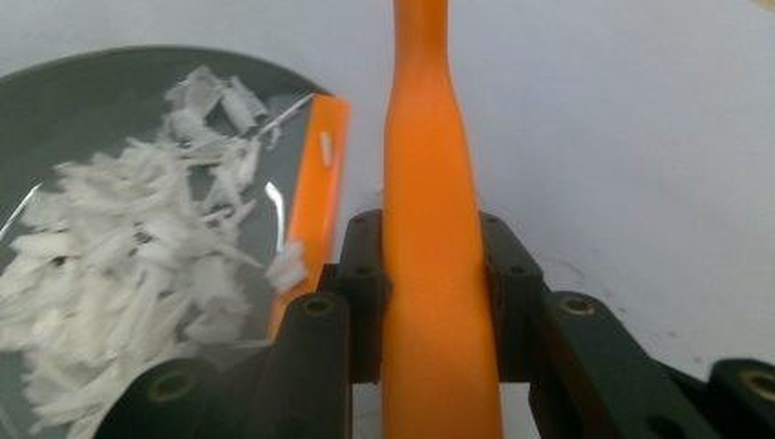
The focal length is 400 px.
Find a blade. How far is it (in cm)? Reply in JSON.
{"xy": [320, 183], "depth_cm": 16.6}
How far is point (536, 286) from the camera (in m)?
0.08
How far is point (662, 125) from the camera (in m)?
0.19
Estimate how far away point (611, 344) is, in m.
0.06
